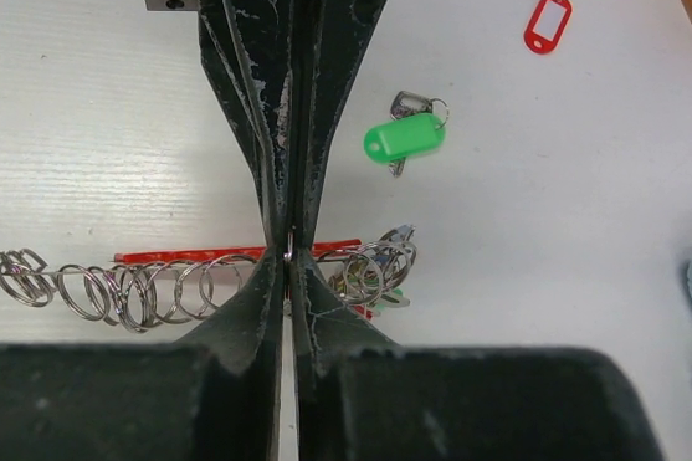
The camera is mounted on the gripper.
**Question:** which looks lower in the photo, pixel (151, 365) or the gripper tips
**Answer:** pixel (151, 365)

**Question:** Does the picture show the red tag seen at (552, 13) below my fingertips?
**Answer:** no

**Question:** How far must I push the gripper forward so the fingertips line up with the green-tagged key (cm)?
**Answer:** 11.8cm

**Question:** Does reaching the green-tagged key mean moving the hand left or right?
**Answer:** right

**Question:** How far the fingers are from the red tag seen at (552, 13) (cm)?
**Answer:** 27.9cm

